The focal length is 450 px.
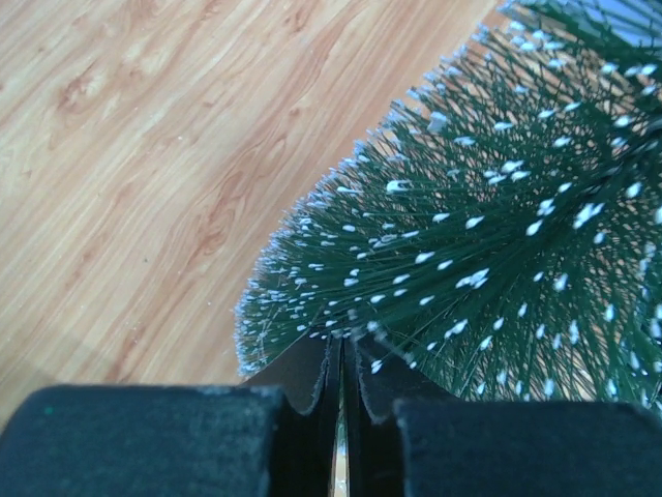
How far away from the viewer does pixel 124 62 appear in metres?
0.439

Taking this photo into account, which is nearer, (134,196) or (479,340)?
(479,340)

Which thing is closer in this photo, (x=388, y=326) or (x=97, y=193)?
(x=388, y=326)

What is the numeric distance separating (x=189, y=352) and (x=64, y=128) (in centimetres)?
23.9

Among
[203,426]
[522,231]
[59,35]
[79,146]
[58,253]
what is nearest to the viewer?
[203,426]

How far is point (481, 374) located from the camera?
0.337ft

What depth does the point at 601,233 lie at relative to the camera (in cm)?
9.6

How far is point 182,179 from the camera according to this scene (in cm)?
41.1

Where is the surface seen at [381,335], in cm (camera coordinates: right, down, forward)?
(1.2, 2.1, 10.6)

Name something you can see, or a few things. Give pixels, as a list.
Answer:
- frosted needles [540,238]

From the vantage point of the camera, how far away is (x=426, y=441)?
36 millimetres

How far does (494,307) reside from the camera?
0.103 m

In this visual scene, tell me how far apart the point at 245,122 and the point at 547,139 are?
370 mm

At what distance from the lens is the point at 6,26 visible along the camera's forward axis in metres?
0.442

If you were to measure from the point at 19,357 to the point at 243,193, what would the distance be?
0.225m

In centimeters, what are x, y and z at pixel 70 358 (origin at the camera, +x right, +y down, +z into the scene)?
(-21.1, 8.9, 36.6)

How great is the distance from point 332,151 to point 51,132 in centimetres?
25.9

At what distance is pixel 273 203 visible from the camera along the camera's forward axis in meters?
0.411
